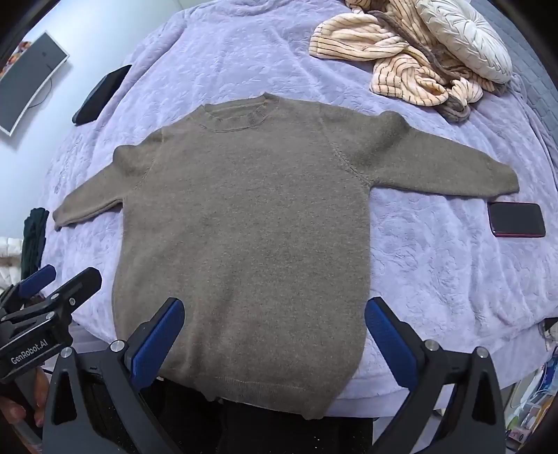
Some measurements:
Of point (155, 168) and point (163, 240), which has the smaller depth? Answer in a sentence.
Point (163, 240) is in front.

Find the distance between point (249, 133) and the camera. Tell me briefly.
31.8 centimetres, roughly.

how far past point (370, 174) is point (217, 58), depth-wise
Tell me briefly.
Looks like 13.5 centimetres.

